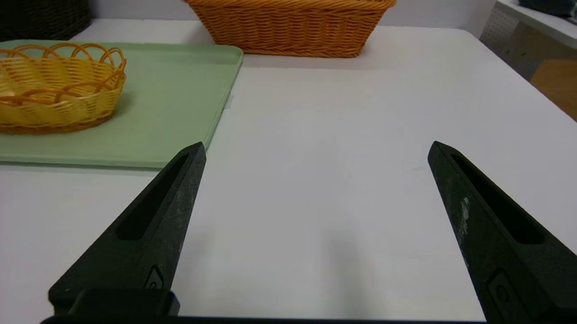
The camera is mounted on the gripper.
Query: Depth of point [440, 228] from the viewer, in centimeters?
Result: Around 21.8 cm
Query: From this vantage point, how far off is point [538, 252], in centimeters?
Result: Around 6.9 cm
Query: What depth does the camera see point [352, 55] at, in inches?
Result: Around 17.3 in
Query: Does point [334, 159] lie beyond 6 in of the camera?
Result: Yes
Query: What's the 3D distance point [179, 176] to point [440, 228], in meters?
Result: Around 0.197 m
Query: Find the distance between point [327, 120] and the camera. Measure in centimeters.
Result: Around 32.0 cm
